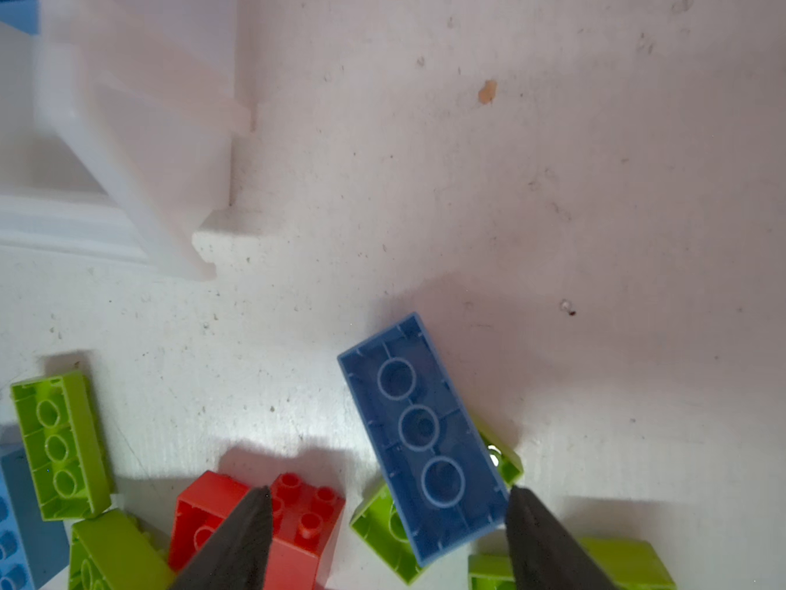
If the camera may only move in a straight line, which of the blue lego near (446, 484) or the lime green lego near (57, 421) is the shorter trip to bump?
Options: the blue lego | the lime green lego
the blue lego
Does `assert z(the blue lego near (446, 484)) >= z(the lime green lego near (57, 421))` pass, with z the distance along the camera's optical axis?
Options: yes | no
no
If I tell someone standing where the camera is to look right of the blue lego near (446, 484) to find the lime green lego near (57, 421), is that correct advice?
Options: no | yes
no
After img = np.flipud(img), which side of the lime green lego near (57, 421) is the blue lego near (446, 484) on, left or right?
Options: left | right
right
